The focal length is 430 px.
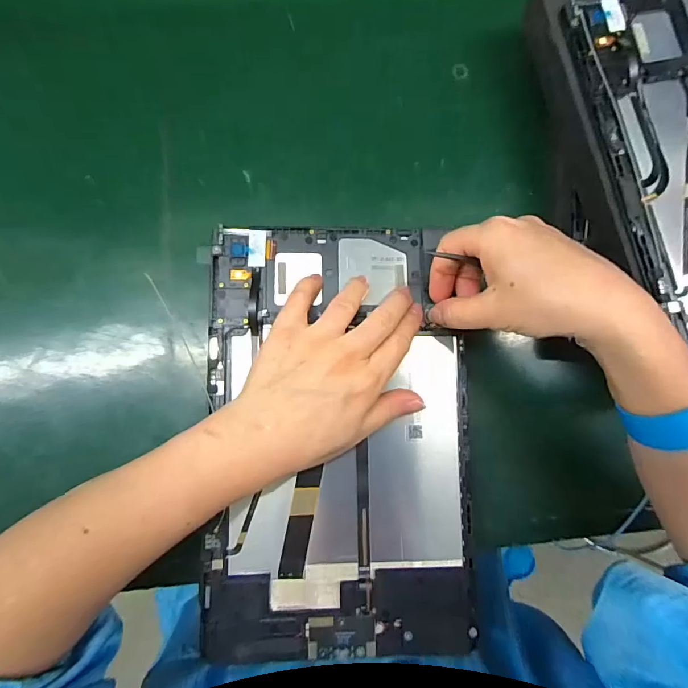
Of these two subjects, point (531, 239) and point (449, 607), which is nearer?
point (531, 239)

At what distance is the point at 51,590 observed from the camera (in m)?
0.17

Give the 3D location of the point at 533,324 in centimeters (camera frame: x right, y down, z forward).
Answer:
(8.8, -0.9, 20.0)

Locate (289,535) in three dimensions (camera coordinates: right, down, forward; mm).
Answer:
(-31, 107, 240)

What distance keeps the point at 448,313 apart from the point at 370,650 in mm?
187

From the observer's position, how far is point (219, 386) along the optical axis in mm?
245

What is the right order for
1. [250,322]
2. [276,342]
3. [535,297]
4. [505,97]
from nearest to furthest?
[535,297] < [276,342] < [250,322] < [505,97]

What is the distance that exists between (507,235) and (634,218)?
0.312 feet

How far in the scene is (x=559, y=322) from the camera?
0.19 meters

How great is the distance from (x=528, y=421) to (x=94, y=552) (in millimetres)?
252

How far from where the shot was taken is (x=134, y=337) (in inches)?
10.71

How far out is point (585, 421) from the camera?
0.900 ft

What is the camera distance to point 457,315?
0.23m

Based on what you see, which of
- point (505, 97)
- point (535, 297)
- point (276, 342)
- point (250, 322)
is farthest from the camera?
point (505, 97)

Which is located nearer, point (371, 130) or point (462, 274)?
point (462, 274)

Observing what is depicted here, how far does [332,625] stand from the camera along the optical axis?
0.23 metres

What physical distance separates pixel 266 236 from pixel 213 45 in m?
0.16

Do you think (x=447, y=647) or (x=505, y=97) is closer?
(x=447, y=647)

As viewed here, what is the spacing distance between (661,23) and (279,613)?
41.1 cm

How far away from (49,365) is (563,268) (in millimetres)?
292

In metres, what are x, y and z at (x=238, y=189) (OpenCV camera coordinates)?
(-0.071, -0.103, 0.287)

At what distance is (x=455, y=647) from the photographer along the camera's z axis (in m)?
0.23

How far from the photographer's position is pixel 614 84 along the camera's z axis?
24.9 cm
